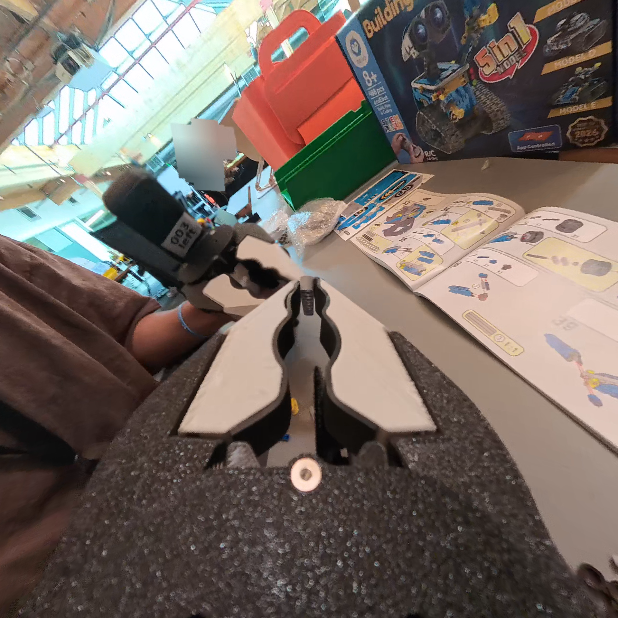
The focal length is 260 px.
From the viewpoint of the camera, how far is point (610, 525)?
0.113 meters

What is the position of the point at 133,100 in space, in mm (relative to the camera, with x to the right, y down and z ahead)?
(-3267, -3879, 4833)

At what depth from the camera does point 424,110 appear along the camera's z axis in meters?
0.372

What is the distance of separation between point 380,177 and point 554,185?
315 mm

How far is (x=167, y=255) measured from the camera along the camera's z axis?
0.827 feet

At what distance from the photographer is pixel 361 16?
334 mm

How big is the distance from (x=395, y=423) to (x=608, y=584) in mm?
128

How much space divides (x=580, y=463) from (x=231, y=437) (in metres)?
0.174

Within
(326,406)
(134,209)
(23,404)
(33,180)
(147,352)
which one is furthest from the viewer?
(33,180)

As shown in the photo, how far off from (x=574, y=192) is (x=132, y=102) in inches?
272.20

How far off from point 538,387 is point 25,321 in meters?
0.466

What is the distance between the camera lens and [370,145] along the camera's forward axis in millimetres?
508

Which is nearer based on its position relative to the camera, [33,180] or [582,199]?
[582,199]

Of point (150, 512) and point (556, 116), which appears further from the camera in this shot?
point (556, 116)

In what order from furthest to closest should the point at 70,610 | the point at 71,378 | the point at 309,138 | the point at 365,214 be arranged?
the point at 309,138 → the point at 365,214 → the point at 71,378 → the point at 70,610

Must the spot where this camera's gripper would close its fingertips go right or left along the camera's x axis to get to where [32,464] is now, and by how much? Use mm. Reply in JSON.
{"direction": "left", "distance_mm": 279}

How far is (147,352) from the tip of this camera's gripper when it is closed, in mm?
362

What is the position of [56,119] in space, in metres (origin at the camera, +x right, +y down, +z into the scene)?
(-4.362, -3.282, 4.485)

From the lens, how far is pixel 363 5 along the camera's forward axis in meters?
0.324

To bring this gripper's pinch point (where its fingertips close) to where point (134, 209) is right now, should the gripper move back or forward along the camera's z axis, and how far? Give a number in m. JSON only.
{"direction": "forward", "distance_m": 0.053}

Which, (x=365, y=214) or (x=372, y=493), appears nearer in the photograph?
(x=372, y=493)

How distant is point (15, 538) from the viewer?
0.232m

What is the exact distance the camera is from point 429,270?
0.265 meters

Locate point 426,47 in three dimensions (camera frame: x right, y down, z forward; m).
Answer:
(0.137, -0.305, 0.302)

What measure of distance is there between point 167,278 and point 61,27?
450.1 centimetres

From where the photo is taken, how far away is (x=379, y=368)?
0.264 ft

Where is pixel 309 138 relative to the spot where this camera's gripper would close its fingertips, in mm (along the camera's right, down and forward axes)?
(1, -421, 512)
